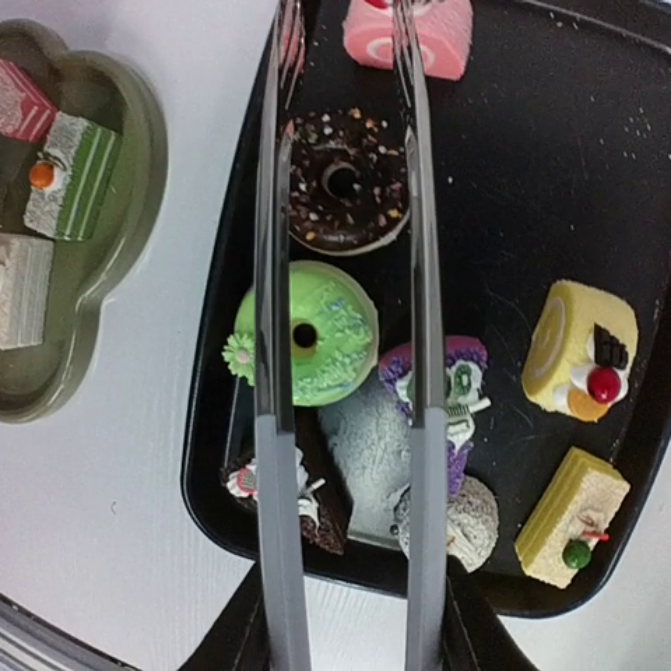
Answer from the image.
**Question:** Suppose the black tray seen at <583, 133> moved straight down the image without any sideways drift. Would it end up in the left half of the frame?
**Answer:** No.

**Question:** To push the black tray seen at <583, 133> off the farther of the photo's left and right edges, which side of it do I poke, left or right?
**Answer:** Right.

